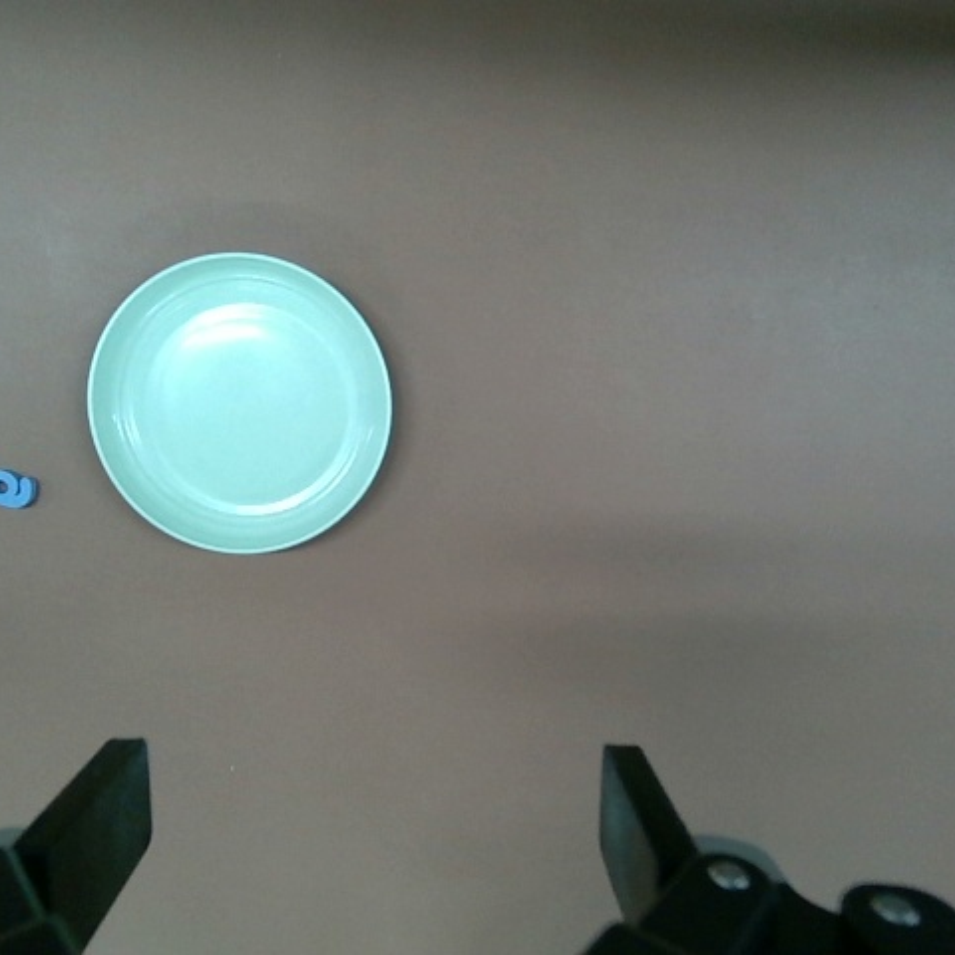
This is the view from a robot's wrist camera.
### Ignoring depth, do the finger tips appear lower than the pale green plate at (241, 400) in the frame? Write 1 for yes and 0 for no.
1.

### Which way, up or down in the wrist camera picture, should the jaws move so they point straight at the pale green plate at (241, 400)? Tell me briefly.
Up from the camera's view.

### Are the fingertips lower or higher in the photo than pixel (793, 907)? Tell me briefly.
The fingertips are higher in the photo.

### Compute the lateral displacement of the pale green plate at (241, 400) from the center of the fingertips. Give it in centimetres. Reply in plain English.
11.7cm left to line up with the pale green plate at (241, 400).

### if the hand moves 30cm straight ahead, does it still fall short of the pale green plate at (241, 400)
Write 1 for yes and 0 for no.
1

